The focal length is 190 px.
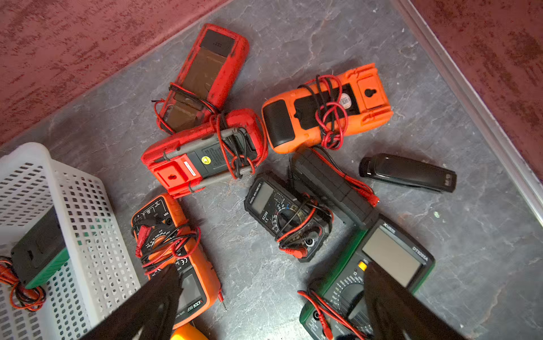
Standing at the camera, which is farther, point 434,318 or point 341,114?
point 341,114

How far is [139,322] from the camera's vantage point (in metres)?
0.069

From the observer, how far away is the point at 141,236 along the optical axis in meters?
0.281

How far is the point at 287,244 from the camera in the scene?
0.249 m

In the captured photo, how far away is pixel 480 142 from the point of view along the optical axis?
0.259 metres

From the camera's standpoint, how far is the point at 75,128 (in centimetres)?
39.2

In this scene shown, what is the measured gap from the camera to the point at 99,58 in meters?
0.378

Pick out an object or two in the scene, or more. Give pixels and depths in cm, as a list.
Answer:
- face-down orange meter (326, 108): 24.6 cm
- bench (243, 294): 29.2 cm
- green meter (390, 256): 23.9 cm

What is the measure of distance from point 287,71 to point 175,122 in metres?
0.200

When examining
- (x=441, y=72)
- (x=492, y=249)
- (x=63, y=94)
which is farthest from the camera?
(x=63, y=94)

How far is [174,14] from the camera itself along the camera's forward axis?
0.366 metres

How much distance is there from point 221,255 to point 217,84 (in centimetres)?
25.4

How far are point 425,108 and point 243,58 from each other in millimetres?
289

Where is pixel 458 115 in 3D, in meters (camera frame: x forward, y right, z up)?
(0.268, 0.269, 0.067)

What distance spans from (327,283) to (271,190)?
131mm

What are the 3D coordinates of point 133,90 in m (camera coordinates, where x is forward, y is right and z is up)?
(0.377, -0.267, 0.141)

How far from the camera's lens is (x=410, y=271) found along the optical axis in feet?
0.765

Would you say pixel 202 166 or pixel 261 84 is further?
pixel 261 84
